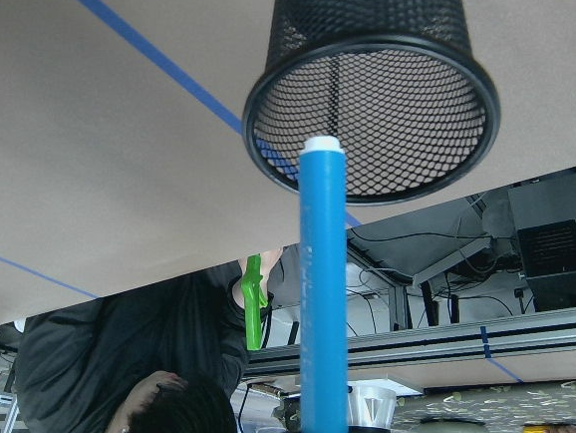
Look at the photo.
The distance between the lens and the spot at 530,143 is 31 cm.
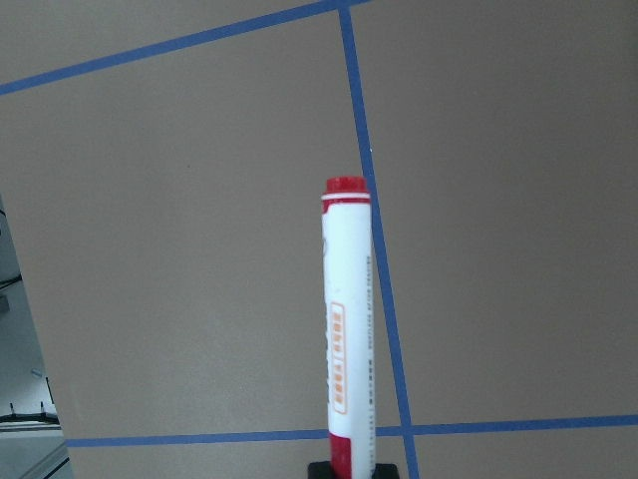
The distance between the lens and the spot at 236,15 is 41 cm.
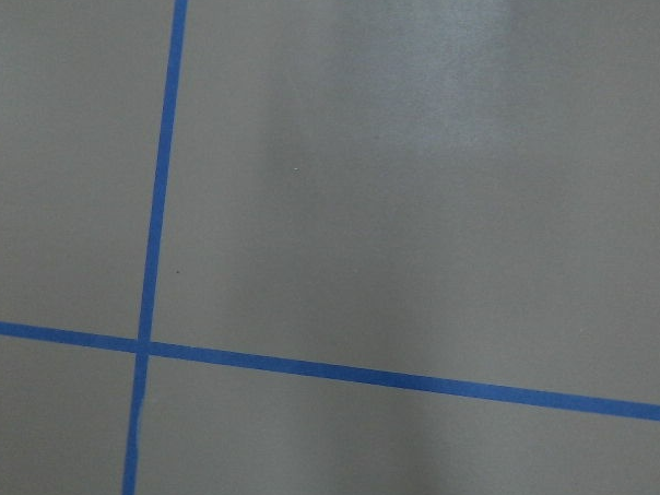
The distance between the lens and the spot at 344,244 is 35 cm.
